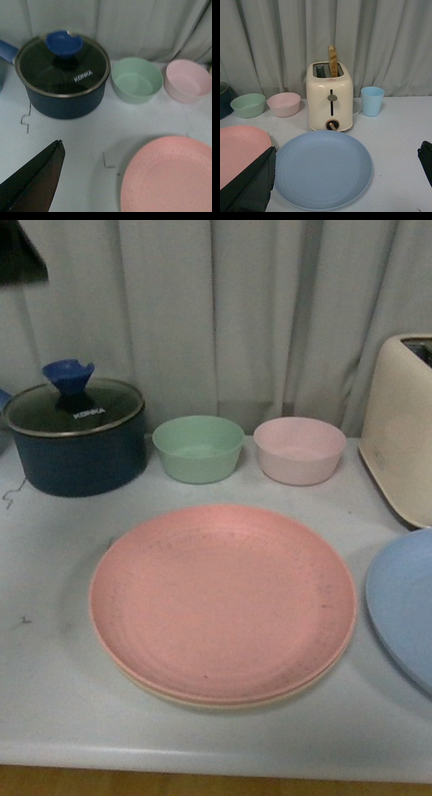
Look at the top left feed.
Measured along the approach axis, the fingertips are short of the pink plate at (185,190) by 6.3 inches.
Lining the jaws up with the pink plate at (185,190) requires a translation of 3.7 inches to the right and 10.1 inches down.
